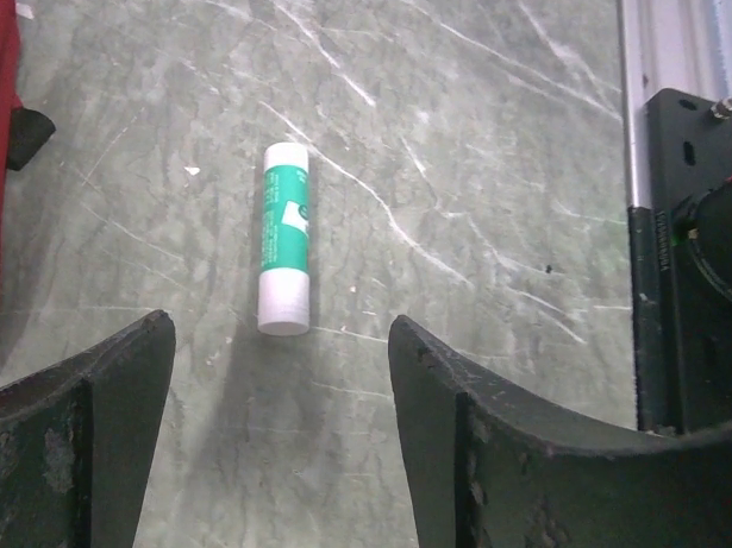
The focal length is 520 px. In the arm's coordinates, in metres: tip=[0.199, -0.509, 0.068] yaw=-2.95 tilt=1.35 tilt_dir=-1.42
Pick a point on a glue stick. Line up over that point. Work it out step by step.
Glue stick: pixel (282, 301)
Where the gripper would land: (264, 373)
Offset right in the picture ≈ 0.004 m
Offset up in the picture ≈ 0.023 m
Picture right, in the arm's axes = (cos(yaw), sin(yaw)) = (cos(-2.95), sin(-2.95)) = (-0.982, -0.190)
Picture up, in the arm's axes = (-sin(yaw), cos(yaw)) = (0.190, -0.982)
Move = offset right × picture right + offset up × picture up = 0.004 × (-0.982, -0.190) + 0.023 × (0.190, -0.982) = (0.000, -0.023) m
Target = tip + move = (0.199, -0.509) + (0.000, -0.023) = (0.199, -0.532) m
Distance to move = √(0.000² + (-0.023)²) = 0.023 m
Lined up before moving (within 0.02 m)? 0.023 ≥ 0.02, so no
